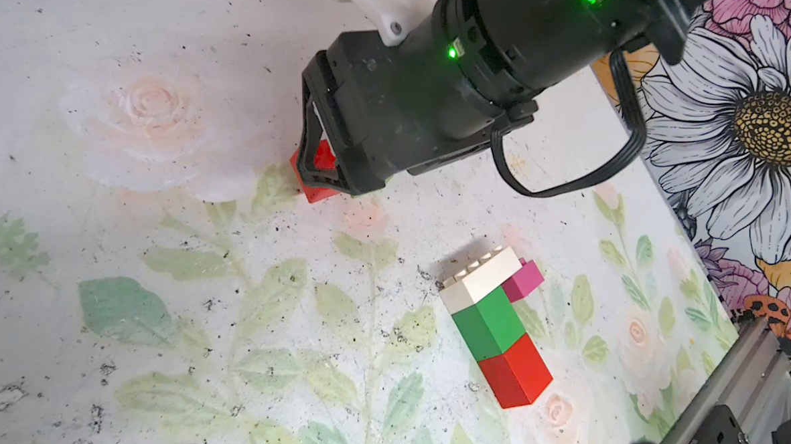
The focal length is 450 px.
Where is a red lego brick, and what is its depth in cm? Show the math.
Pixel: (514, 372)
Opposite edges: (492, 389), (542, 360)
Size in pixels = √((542 − 492)² + (389 − 360)²) = 58 px
True size ≈ 4.3 cm
Distance = focal length × true size ÷ size in pixels = 450 × 4.3 ÷ 58 = 33.4 cm
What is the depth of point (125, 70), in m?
0.294
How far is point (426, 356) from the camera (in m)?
0.328
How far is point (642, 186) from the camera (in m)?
0.589
